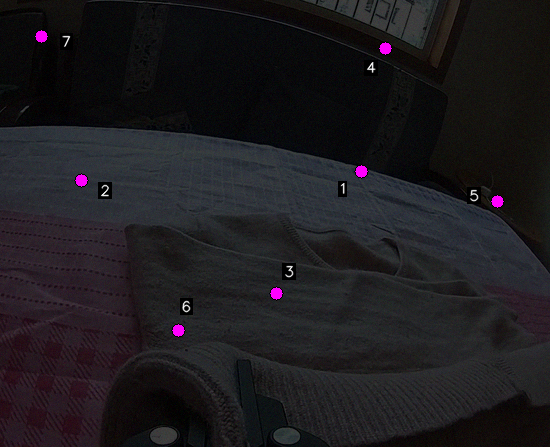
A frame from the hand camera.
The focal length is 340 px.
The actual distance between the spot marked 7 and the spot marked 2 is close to 120.4 centimetres.
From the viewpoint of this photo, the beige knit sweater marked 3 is 28.2 centimetres away.
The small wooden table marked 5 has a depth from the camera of 136.8 centimetres.
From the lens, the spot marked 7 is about 101.5 centimetres away.
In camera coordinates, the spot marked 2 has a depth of 37.1 centimetres.
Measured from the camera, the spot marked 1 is 64.8 centimetres away.
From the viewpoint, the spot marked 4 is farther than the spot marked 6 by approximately 120.2 centimetres.
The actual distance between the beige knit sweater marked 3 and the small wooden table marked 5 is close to 153.0 centimetres.
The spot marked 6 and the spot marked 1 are 51.8 centimetres apart.
